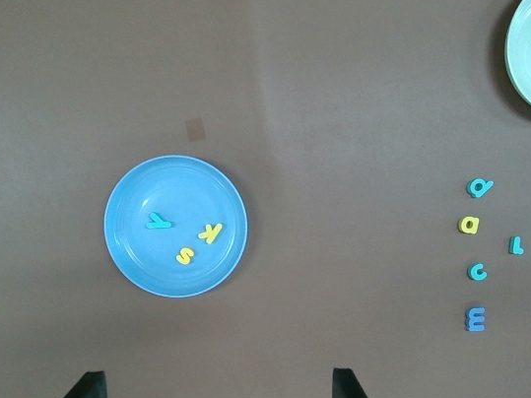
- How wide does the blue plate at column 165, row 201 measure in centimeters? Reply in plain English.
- The true width of the blue plate at column 165, row 201 is 19.7 centimetres.
